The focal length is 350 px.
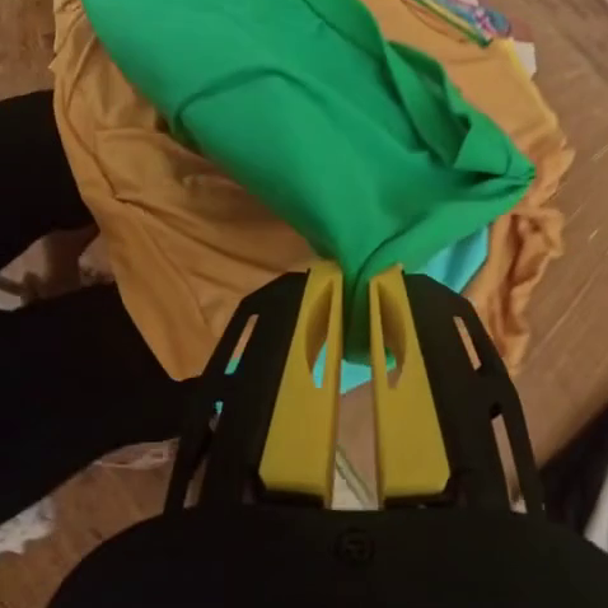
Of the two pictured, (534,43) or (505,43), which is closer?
(505,43)

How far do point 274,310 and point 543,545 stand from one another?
0.264ft

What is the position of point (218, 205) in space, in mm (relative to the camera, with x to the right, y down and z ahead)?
(-70, -78, 276)

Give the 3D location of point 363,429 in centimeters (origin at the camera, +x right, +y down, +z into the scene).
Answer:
(5.3, 11.8, 32.2)

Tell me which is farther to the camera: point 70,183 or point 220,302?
point 70,183

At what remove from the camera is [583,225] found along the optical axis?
43.6 cm

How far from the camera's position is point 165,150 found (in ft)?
0.938

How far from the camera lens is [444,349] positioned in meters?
0.081

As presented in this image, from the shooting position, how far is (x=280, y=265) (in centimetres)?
27.7

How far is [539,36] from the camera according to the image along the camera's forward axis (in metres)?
0.558

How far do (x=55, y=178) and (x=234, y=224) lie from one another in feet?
0.797

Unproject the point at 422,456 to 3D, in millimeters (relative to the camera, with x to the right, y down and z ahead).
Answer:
(22, 30, 63)

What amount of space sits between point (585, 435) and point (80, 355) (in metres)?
0.563

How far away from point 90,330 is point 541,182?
0.502 m

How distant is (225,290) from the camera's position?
27.3 cm

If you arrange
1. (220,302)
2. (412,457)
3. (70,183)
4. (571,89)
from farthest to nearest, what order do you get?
1. (571,89)
2. (70,183)
3. (220,302)
4. (412,457)

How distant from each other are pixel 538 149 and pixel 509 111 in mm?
67

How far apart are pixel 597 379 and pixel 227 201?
517 millimetres

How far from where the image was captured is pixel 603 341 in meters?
0.398

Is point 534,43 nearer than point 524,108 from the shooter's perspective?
No

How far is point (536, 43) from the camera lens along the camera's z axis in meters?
0.543

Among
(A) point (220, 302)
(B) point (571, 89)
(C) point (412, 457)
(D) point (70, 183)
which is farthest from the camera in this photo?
(B) point (571, 89)

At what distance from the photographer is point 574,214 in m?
0.438
